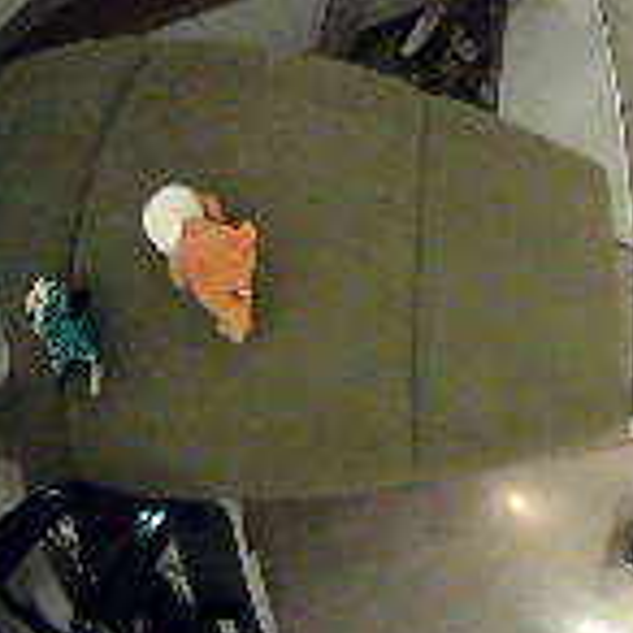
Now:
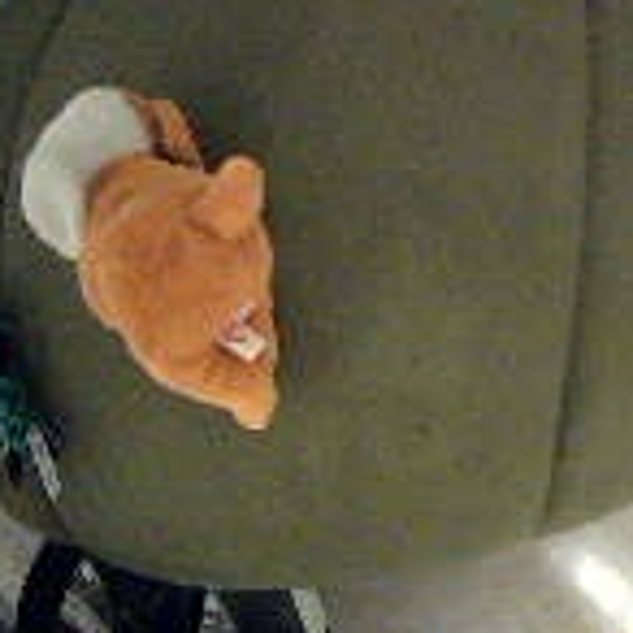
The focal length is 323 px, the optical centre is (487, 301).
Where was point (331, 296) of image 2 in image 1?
[276, 289]
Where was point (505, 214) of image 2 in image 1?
[364, 253]
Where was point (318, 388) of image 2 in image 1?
[266, 335]
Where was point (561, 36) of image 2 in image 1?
[400, 155]
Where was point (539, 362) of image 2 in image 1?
[389, 333]
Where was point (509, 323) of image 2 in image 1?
[368, 309]
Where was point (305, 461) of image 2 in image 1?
[254, 379]
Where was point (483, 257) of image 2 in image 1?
[352, 274]
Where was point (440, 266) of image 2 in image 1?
[329, 277]
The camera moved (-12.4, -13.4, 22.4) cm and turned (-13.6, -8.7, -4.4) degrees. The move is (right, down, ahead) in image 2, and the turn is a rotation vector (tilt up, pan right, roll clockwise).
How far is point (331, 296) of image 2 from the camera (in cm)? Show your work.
In image 1: (276, 289)
Lens distortion: too large to triangulate
Estimated depth ~ 20.5 cm
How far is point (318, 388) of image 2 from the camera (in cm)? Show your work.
In image 1: (266, 335)
Lens distortion: too large to triangulate
Estimated depth ~ 20.8 cm
